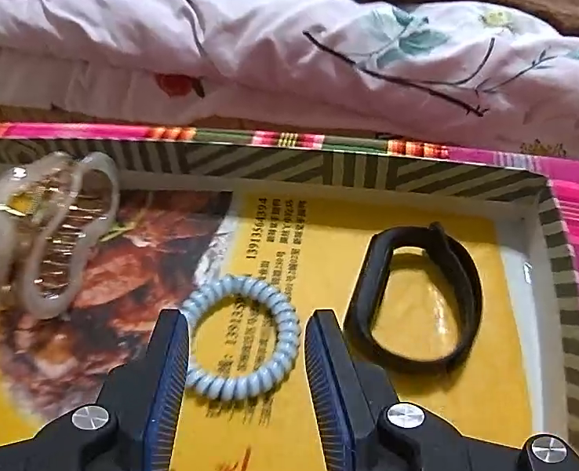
> i need the depth for pixel (562,136)
Measure in m. Reply in plain English.
In camera coordinates, pixel (562,136) has a depth of 0.421 metres.
> Please compute the straight-line distance between pixel (562,136) and pixel (132,376). Measure in m. Reply in plain English.
The direct distance between pixel (562,136) and pixel (132,376) works out to 0.466 metres.
> Find the distance between pixel (132,376) and the camera. Measure in m. Reply in plain English.
Seen from the camera, pixel (132,376) lies at a depth of 0.093 metres.
> Estimate the distance from the camera to pixel (67,181). Measure in m. Reply in plain English.
In camera coordinates, pixel (67,181) has a depth of 0.195 metres.
